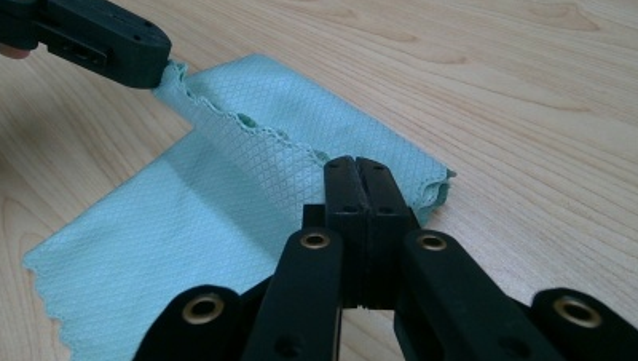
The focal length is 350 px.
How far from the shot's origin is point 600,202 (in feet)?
0.457

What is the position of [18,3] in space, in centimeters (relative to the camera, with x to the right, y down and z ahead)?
(-10.0, -5.9, 11.6)

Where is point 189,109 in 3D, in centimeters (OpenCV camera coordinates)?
(-5.2, -2.8, 13.9)

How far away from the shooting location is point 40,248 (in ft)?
0.550

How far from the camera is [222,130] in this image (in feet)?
0.378

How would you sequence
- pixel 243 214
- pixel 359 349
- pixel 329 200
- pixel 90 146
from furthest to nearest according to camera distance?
pixel 90 146 > pixel 243 214 > pixel 359 349 > pixel 329 200

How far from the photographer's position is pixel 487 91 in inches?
7.03

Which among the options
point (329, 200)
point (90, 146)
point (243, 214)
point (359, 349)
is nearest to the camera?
point (329, 200)

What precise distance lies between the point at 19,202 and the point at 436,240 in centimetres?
21.6

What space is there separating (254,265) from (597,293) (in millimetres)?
128

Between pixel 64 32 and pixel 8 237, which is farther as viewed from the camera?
pixel 8 237

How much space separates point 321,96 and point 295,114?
0.049ft

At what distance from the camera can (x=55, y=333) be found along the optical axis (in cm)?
14.6

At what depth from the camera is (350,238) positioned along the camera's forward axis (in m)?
0.078

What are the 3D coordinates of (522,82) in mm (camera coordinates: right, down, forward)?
(107, -52, 178)

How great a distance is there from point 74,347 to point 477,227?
171mm

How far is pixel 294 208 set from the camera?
10.5cm

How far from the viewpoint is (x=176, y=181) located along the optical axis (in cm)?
17.4

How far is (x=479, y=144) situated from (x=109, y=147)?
0.650 feet

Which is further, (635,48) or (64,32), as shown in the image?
(635,48)

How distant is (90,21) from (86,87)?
0.415 ft

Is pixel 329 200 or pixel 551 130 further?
pixel 551 130

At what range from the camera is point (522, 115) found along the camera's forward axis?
0.549ft
